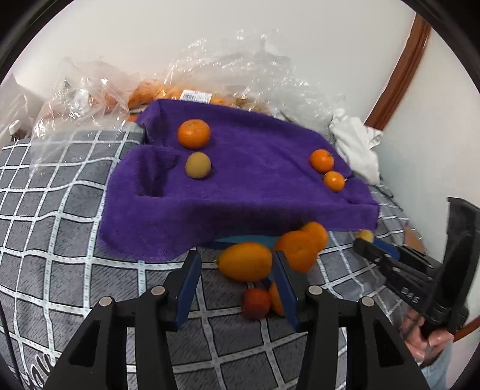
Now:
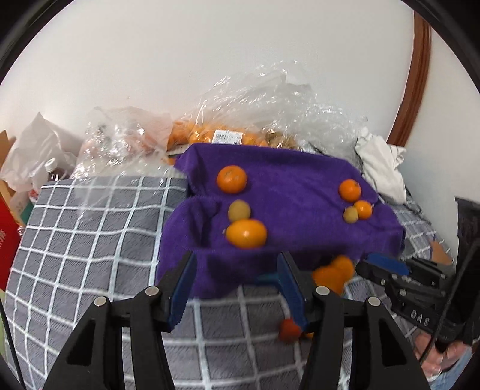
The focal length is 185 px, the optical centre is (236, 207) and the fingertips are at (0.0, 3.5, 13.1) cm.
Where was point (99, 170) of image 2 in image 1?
[58, 126]
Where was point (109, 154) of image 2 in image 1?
[70, 109]
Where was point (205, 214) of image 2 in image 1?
[160, 164]
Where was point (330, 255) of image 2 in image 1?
[299, 219]
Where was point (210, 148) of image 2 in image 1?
[175, 103]
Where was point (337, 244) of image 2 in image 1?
[306, 210]
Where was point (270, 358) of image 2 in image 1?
[232, 337]
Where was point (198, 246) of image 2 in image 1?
[148, 195]
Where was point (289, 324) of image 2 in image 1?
[253, 296]
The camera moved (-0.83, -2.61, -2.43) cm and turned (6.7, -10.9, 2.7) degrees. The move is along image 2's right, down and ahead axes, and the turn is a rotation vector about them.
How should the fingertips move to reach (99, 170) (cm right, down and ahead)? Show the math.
Match in image 1: (58, 126)
Lens distortion: too large to triangulate
Depth ≈ 22.5 cm
Right of the camera ≈ -21.3 cm
Down from the camera ≈ -5.8 cm
From the fingertips = (right, down, depth) - fingertips = (-21.3, -5.8, 22.5) - (0.0, 3.5, 13.1) = (-21.3, -9.3, 9.4) cm
Between the fingers? no
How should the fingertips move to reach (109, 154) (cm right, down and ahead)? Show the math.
Match in image 1: (70, 109)
Lens distortion: too large to triangulate
Depth ≈ 23.5 cm
Right of the camera ≈ -20.3 cm
Down from the camera ≈ -8.5 cm
From the fingertips = (right, down, depth) - fingertips = (-20.3, -8.5, 23.5) - (0.0, 3.5, 13.1) = (-20.3, -12.0, 10.4) cm
Between the fingers? no
